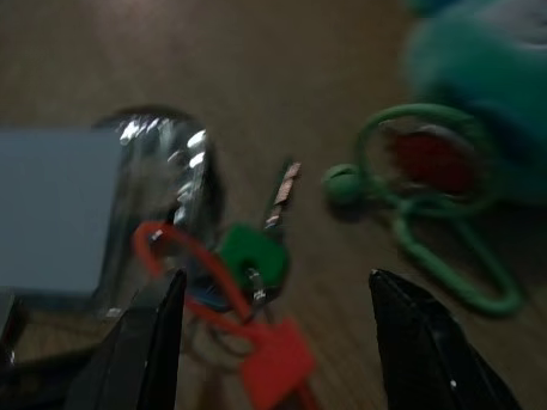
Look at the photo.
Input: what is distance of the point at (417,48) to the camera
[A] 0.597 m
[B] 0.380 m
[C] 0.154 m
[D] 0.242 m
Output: [C] 0.154 m
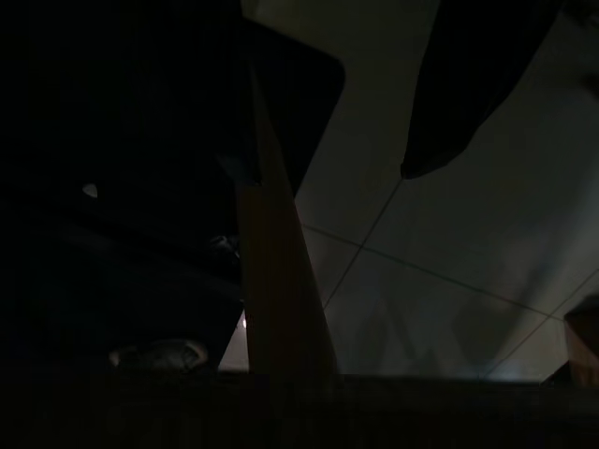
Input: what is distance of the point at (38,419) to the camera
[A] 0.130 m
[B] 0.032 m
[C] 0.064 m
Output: [C] 0.064 m
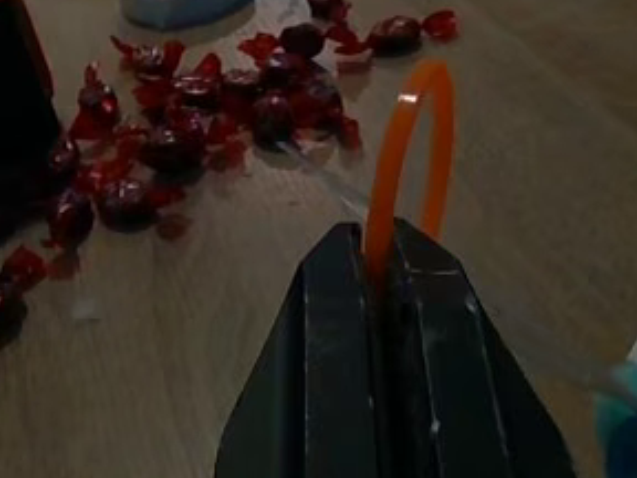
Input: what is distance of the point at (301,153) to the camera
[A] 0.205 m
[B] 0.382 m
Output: [B] 0.382 m
